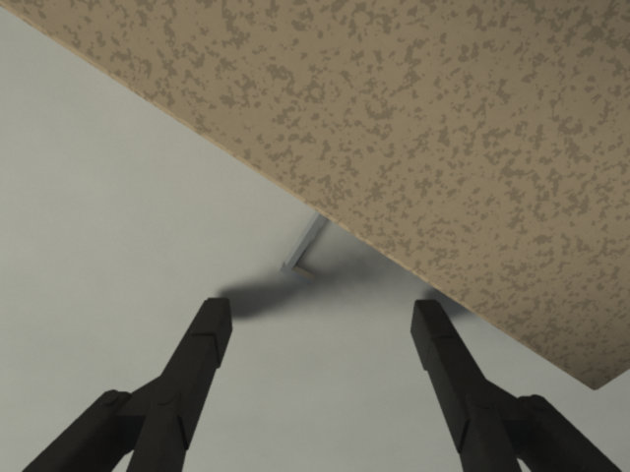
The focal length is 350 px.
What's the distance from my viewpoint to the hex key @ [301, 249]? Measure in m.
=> Approximately 0.130 meters
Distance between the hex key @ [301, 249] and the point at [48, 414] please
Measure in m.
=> Approximately 0.164 meters
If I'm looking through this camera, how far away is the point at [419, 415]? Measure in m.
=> Approximately 0.177 meters
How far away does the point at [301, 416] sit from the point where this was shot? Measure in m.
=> Approximately 0.179 meters
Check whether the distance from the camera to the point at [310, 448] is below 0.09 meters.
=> No
